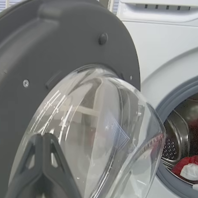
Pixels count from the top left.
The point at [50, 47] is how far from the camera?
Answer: 185 millimeters
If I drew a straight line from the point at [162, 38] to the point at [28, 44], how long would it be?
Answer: 361 millimeters
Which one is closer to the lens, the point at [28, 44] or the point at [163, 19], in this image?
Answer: The point at [28, 44]
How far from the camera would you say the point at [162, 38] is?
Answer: 470 millimeters
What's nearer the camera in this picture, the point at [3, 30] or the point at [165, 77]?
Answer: The point at [3, 30]
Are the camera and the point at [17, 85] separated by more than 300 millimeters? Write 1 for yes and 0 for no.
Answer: 0
